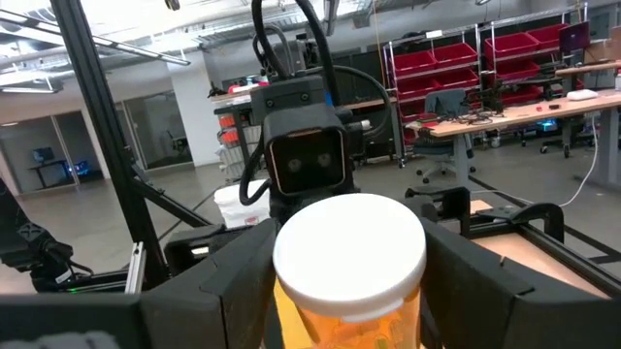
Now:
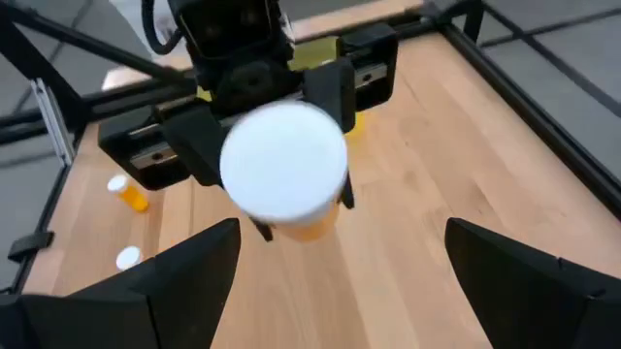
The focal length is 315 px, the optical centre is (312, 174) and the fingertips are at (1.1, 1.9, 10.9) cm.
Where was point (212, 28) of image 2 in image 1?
[294, 163]
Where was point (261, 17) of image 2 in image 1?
[339, 160]
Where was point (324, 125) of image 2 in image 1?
[396, 207]
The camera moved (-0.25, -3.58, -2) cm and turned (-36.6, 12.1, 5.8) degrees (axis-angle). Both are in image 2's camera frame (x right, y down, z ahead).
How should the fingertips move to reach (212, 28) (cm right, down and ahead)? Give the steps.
Match in image 1: (294, 163)
Lens distortion: small
Without the rotation = (294, 163) rotated by (36.6, -12.1, -5.8) degrees = (193, -77)
Parallax in y = -77 - 28 = -105 px
Pixels from centre = -77 - 174 = -251 px
Depth = (focal length × move down - pixels from centre × move ahead) / parallax = (315 × (-3.58) - (-251) × (-2)) / (-105) = (-1127.7 - 502) / (-105) = -1629.7 / (-105) = 15.5 cm
Right of the camera = (x - centre x) × depth / focal length = (212 - 312) × 15.5 / 315 = -4.9 cm
Down from the camera = (y - centre y) × depth / focal length = (28 - 174) × 15.5 / 315 = -7.2 cm
From the fingertips = (right, down, depth) - fingertips = (-4.9, -7.2, 15.5) - (1.1, 1.9, 10.9) = (-6.0, -9.1, 4.6) cm
Between the fingers? no
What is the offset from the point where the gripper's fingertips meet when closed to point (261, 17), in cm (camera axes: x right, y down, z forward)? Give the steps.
Match in image 1: (339, 160)
Lens distortion: small
Without the rotation = (339, 160) rotated by (36.6, -12.1, -5.8) degrees = (253, -84)
Parallax in y = -84 - 17 = -101 px
Pixels from centre = -84 - 174 = -258 px
Depth = (focal length × move down - pixels from centre × move ahead) / parallax = (315 × (-3.58) - (-258) × (-2)) / (-101) = (-1127.7 - 516) / (-101) = -1643.7 / (-101) = 16.3 cm
Right of the camera = (x - centre x) × depth / focal length = (261 - 312) × 16.3 / 315 = -2.6 cm
Down from the camera = (y - centre y) × depth / focal length = (17 - 174) × 16.3 / 315 = -8.1 cm
From the fingertips = (right, down, depth) - fingertips = (-2.6, -8.1, 16.3) - (1.1, 1.9, 10.9) = (-3.7, -10.0, 5.4) cm
Between the fingers? no
